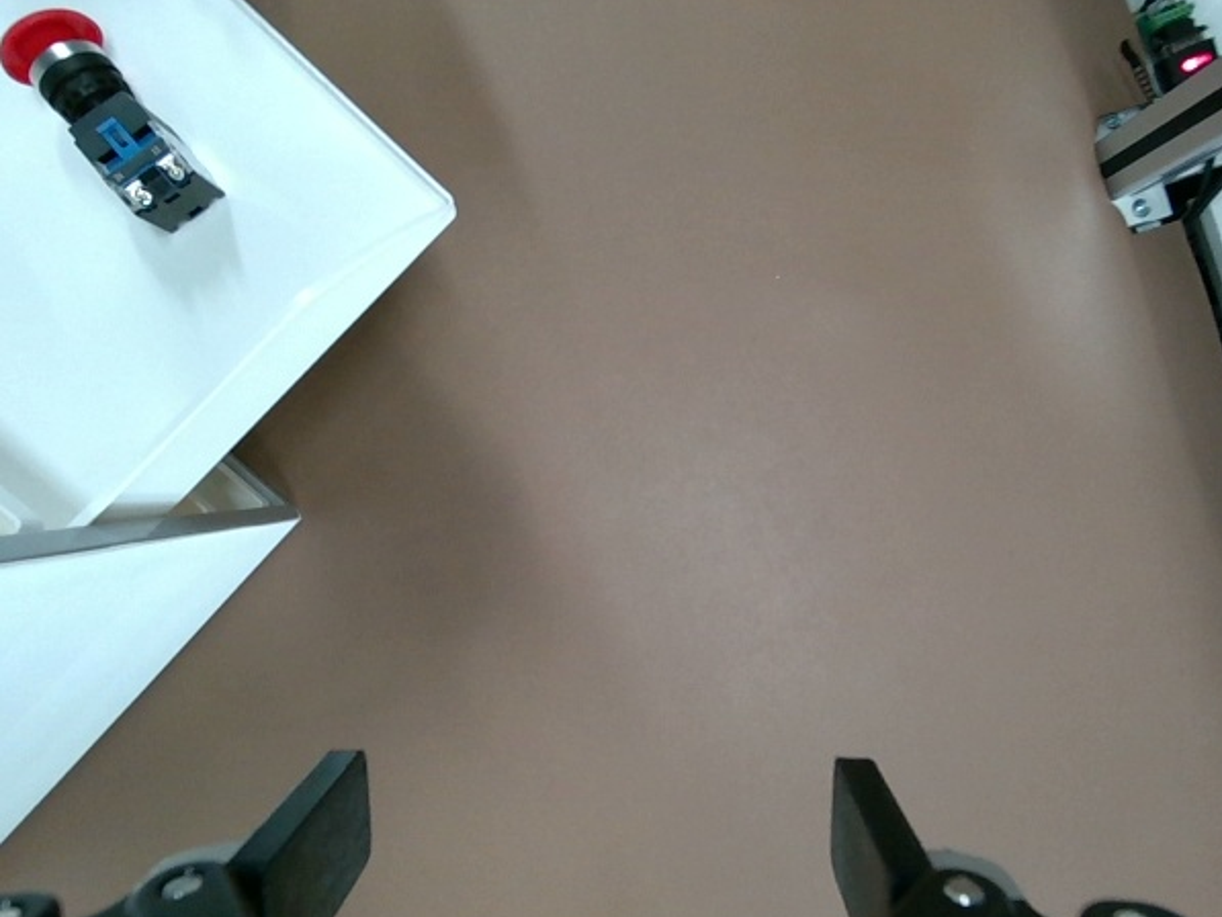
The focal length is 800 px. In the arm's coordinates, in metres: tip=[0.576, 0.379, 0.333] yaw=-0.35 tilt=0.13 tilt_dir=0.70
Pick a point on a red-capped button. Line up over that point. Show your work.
Red-capped button: at (44, 29)
Where the gripper would land: (602, 583)
Offset right in the picture ≈ -0.214 m
Offset up in the picture ≈ 0.240 m
Picture right, in the arm's axes = (cos(yaw), sin(yaw)) = (cos(-0.35), sin(-0.35)) = (0.939, -0.343)
Picture up, in the arm's axes = (-sin(yaw), cos(yaw)) = (0.343, 0.939)
Move = offset right × picture right + offset up × picture up = -0.214 × (0.939, -0.343) + 0.240 × (0.343, 0.939) = (-0.119, 0.299) m
Target = tip + move = (0.576, 0.379) + (-0.119, 0.299) = (0.457, 0.678) m
Distance to move = √((-0.119)² + 0.299²) = 0.322 m
Lined up before moving (within 0.02 m)? 0.322 ≥ 0.02, so no
